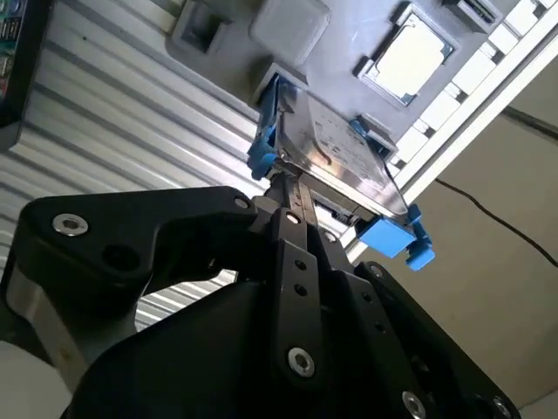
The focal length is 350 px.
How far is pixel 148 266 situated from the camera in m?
0.07

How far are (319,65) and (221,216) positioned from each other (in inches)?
8.88

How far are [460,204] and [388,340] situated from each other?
1.40 metres

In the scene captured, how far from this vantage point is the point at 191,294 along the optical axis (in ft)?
1.43

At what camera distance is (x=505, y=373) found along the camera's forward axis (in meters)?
1.94

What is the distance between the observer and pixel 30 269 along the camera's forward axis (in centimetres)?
6.8

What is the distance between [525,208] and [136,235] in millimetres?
1580

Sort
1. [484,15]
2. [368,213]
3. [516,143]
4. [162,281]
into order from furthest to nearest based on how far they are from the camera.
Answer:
[516,143] > [484,15] > [368,213] > [162,281]

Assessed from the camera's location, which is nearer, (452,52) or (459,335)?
(452,52)

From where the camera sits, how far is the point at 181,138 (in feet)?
1.06

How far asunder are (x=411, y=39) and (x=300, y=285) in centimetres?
24.9

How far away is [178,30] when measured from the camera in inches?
9.46

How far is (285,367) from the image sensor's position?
6.3 centimetres

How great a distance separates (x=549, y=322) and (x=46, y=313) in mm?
2210

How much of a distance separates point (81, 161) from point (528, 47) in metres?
0.41

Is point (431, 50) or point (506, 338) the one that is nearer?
point (431, 50)

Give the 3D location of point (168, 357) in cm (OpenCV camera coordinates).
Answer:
(-2.0, 2.7, 6.2)

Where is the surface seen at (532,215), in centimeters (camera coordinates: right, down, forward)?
(99.3, 2.9, 133.1)

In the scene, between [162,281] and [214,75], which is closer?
[162,281]

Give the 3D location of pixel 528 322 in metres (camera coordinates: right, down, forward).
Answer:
(1.242, 0.567, 1.687)

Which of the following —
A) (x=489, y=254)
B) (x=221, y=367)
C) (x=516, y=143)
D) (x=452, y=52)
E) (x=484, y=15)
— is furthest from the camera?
(x=489, y=254)

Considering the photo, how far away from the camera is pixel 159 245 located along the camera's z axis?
0.290ft

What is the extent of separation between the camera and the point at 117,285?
0.07 m
